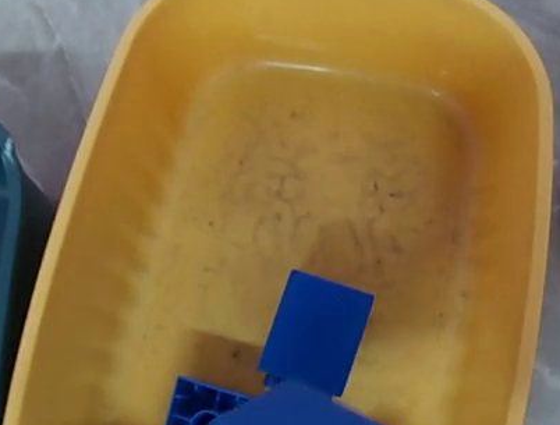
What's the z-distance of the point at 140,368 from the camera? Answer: 24cm
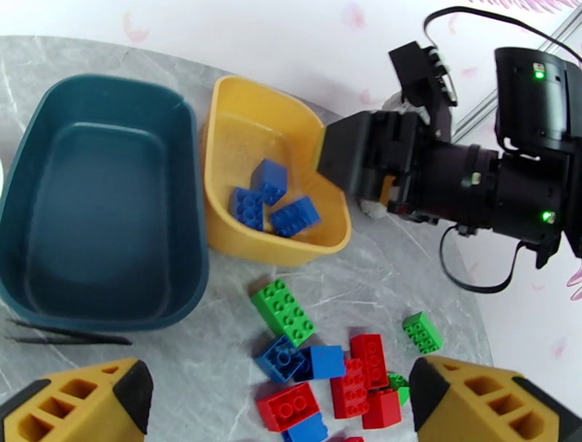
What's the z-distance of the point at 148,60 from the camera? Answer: 39cm
